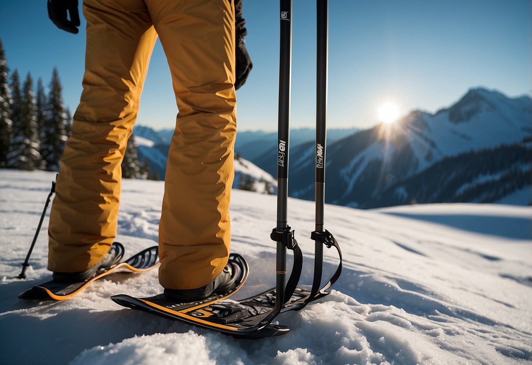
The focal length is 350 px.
* **true distance the black boot at 209,288 to the black glove at 242,62:** 0.84 meters.
